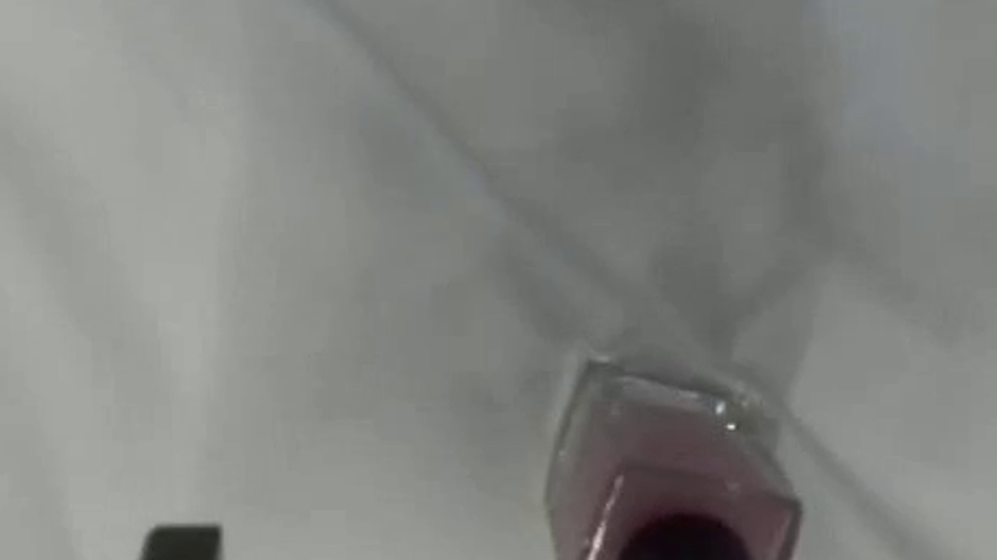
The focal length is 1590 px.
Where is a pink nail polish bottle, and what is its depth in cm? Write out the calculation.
Pixel: (659, 454)
Endpoints: (548, 510), (782, 473)
Apparent span = √((782 - 548)² + (510 - 473)²) = 237 px
Real span ≈ 3.3 cm
Depth = focal length · real span / apparent span = 1590 · 3.3 / 237 = 22.1 cm
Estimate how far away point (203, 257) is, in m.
0.247
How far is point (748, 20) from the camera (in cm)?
23.1
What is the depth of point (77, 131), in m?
0.242
